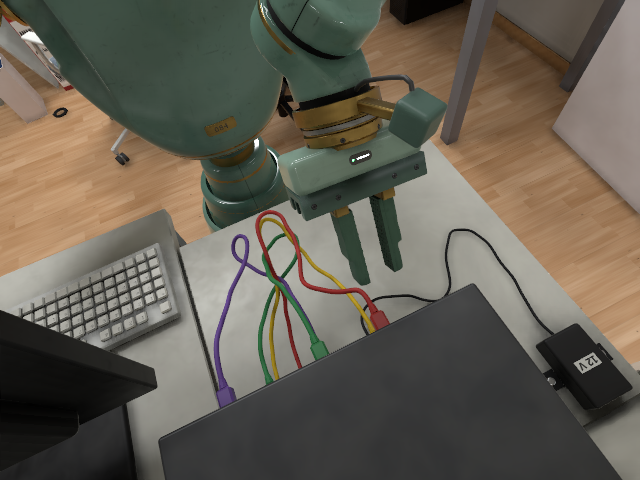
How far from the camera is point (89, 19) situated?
490 millimetres

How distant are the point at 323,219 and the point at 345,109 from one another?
387 millimetres

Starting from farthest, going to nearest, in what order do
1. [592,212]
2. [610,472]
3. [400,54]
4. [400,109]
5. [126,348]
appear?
[400,54], [592,212], [126,348], [610,472], [400,109]

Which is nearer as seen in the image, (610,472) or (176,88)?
(610,472)

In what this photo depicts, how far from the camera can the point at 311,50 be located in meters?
0.245

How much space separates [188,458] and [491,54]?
246.8 cm

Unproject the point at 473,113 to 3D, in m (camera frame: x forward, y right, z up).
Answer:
(1.890, 0.798, 0.657)

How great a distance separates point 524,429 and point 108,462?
49.4cm

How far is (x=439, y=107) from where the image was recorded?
211mm

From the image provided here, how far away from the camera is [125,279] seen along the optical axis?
1.948 feet

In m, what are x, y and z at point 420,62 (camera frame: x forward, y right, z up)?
(2.139, 0.591, 1.044)

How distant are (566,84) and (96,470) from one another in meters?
2.366

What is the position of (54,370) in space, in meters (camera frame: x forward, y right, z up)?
(0.297, -0.217, -0.107)

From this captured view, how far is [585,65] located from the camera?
1763 millimetres

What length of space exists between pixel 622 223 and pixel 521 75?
38.58 inches

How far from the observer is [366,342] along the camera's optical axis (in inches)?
11.46

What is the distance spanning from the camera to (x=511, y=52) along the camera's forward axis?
6.870 feet

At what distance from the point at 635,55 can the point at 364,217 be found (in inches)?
54.68

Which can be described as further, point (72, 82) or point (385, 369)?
point (72, 82)

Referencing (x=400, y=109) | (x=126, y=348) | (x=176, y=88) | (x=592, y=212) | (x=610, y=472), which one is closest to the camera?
(x=400, y=109)

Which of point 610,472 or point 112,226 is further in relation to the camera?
point 112,226

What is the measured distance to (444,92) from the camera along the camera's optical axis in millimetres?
1992

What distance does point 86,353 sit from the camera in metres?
0.322
